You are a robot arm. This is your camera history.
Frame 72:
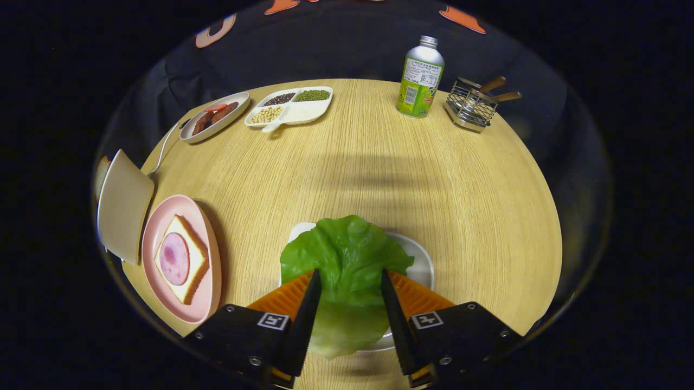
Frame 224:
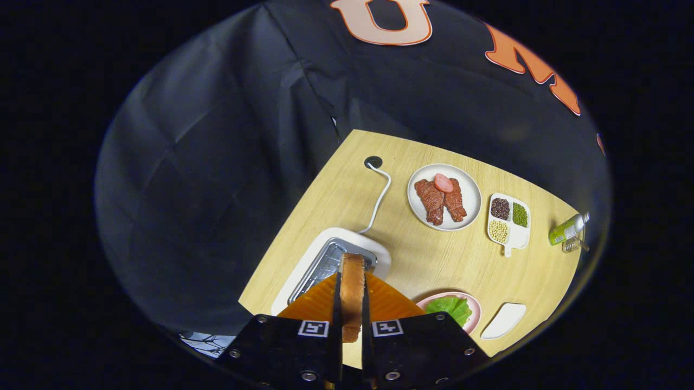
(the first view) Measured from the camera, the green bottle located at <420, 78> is 18.7 cm away.
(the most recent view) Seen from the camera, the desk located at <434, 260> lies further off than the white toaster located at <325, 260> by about 10.0 cm.
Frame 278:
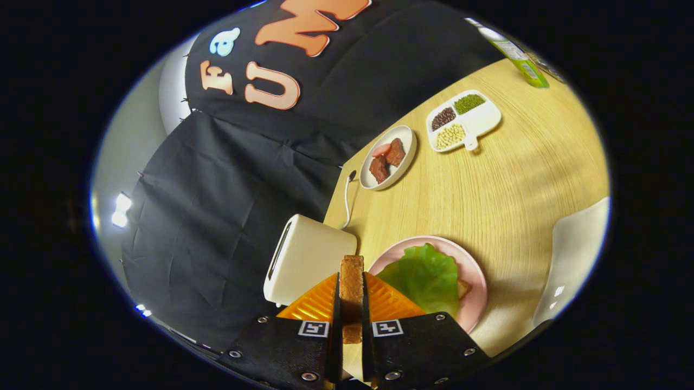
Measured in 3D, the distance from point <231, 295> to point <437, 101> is 133.6 cm.
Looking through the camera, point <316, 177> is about 104.9 cm away.
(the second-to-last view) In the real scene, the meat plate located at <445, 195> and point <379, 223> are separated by 18.5 cm, point to point.
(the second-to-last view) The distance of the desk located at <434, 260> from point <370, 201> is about 23.6 cm.
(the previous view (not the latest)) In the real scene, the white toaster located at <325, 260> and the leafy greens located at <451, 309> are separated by 29.8 cm, point to point.
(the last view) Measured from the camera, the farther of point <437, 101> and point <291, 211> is point <291, 211>.
